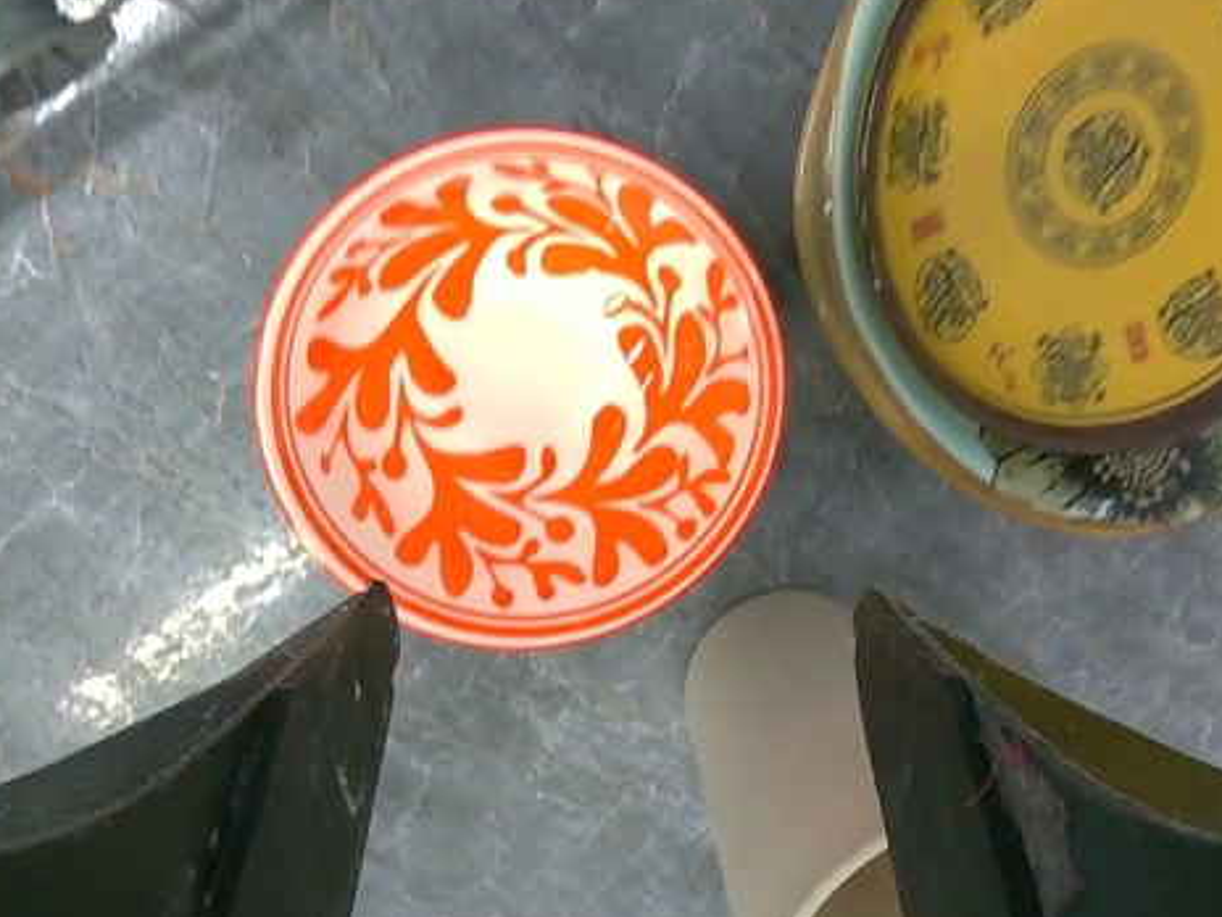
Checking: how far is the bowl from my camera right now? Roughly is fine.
Approximately 27 cm
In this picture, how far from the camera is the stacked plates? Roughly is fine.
Approximately 26 cm
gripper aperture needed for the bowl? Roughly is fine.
Approximately 11 cm
